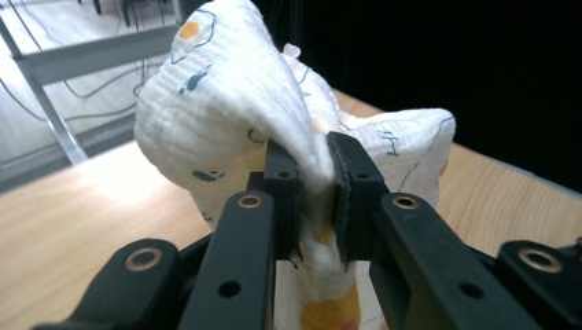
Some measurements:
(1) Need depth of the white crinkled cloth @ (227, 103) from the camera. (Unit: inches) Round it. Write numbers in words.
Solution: Four inches
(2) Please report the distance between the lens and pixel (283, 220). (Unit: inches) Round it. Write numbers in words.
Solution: Three inches
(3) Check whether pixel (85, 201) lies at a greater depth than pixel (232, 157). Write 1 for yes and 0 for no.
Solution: 1
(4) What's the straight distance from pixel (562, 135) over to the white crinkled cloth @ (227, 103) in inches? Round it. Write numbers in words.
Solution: Forty-two inches
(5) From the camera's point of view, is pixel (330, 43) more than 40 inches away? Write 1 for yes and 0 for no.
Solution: 1
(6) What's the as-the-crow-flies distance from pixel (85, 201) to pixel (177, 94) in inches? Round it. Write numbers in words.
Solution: Eleven inches
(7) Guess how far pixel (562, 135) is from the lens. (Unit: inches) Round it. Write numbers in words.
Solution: Thirty-three inches
